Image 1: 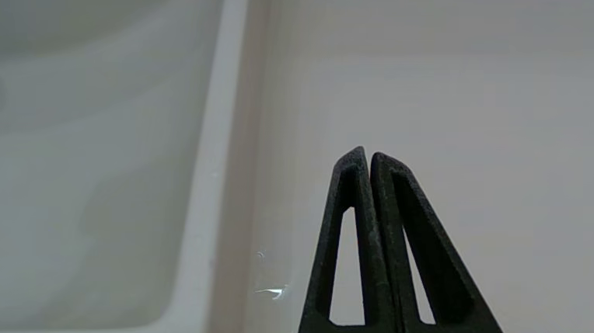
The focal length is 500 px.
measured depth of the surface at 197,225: 0.222 m
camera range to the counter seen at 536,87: 0.335 m
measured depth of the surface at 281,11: 0.393 m
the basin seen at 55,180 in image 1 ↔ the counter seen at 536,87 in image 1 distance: 0.342 m
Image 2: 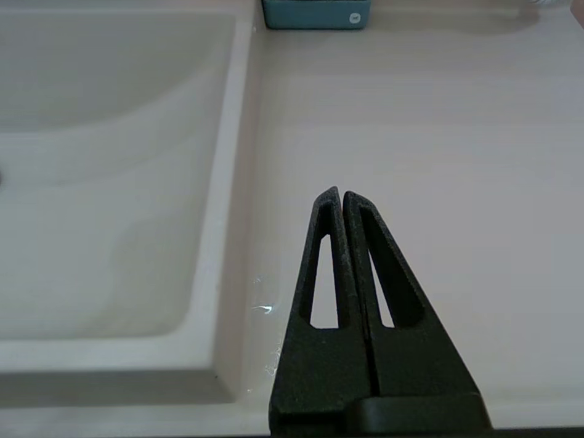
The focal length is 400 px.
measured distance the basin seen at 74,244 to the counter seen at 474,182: 0.349 m
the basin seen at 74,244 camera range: 0.357 m
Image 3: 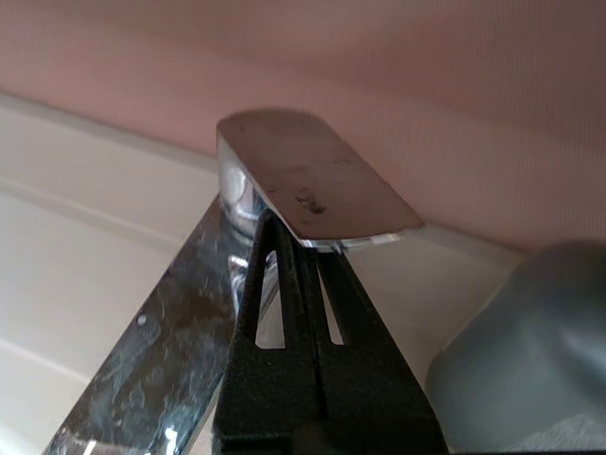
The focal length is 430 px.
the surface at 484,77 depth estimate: 0.180 m
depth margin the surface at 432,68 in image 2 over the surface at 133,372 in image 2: 0.215 m
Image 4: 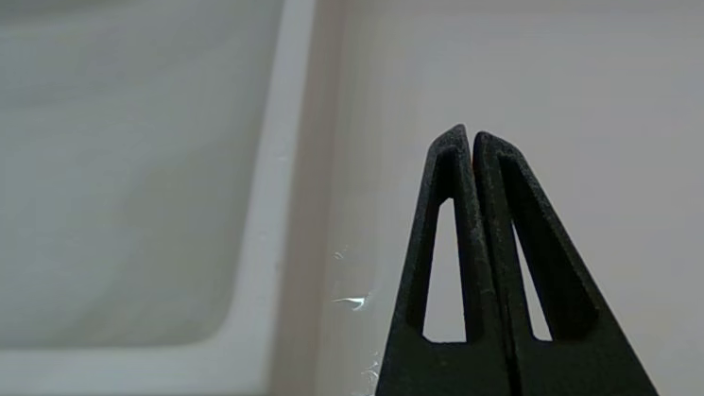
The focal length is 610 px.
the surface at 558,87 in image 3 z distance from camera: 0.175 m
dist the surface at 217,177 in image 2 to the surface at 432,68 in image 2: 0.278 m
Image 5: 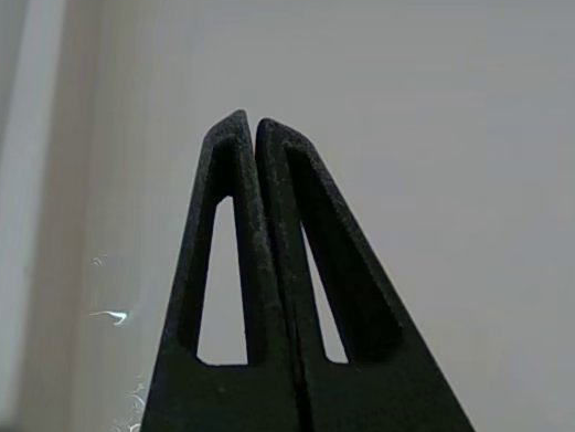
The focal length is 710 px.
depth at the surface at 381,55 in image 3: 0.186 m
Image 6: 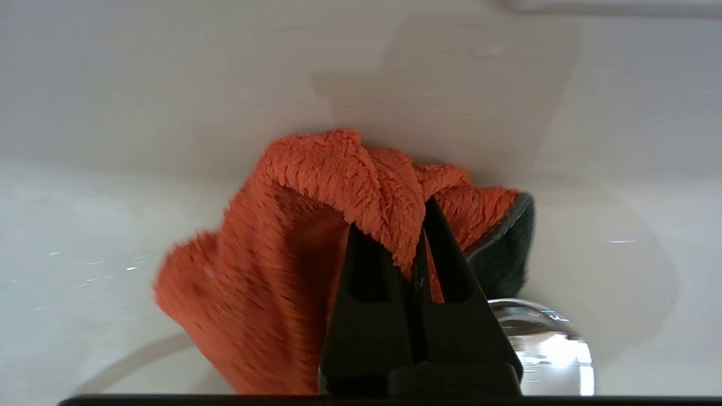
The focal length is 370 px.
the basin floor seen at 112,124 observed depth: 0.133 m
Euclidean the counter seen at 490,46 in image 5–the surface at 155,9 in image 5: 0.162 m
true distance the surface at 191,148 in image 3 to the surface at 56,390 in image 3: 0.174 m
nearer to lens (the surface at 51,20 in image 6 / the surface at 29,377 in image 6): the surface at 51,20 in image 6
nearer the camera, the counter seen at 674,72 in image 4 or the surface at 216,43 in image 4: the counter seen at 674,72 in image 4
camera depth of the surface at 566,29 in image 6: 0.116 m
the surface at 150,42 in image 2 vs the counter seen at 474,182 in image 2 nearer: the counter seen at 474,182 in image 2
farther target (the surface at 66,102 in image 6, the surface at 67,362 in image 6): the surface at 67,362 in image 6
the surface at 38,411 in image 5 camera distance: 0.203 m
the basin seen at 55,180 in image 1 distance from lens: 0.364 m
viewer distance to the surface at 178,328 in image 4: 0.300 m
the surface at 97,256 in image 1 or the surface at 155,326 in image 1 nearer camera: the surface at 155,326 in image 1
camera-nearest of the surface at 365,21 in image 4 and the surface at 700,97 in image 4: the surface at 700,97 in image 4
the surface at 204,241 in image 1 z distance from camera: 0.216 m
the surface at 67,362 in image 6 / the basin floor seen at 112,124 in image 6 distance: 0.096 m
